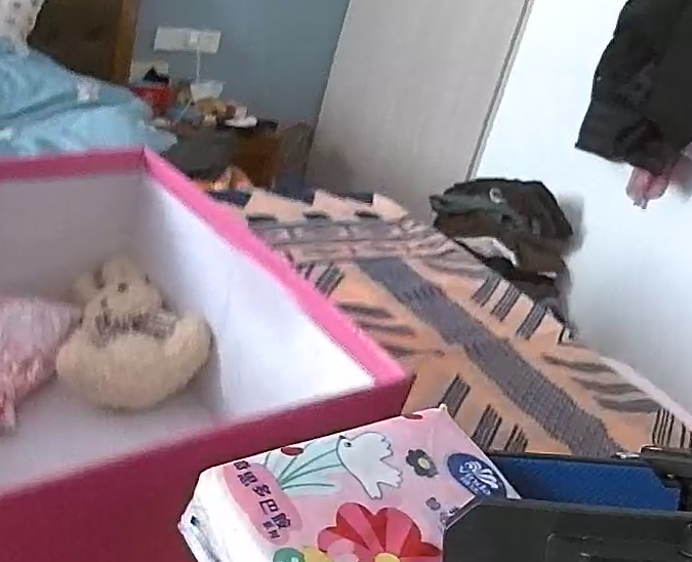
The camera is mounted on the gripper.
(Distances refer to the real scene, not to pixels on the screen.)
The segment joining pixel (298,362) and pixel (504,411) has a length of 19 cm.
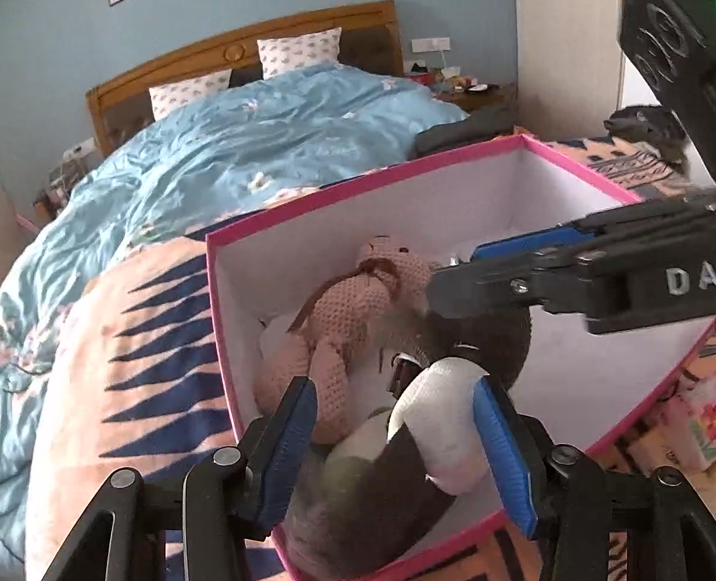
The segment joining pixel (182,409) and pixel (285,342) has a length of 12 cm.
